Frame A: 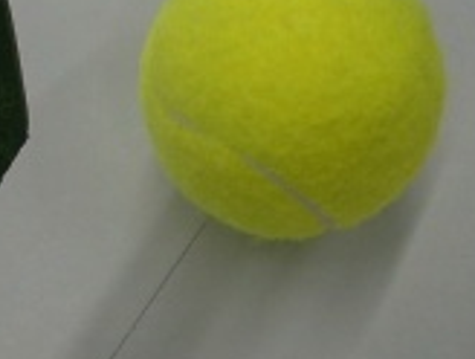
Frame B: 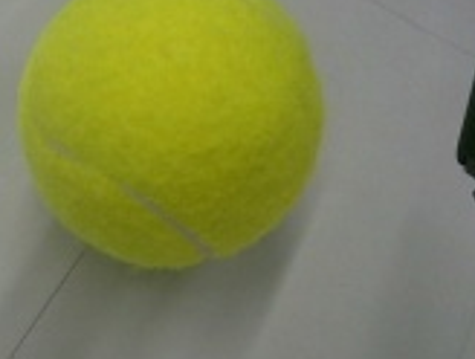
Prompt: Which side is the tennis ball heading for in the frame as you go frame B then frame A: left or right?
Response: right

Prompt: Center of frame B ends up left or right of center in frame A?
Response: right

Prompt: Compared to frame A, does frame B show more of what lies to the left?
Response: no

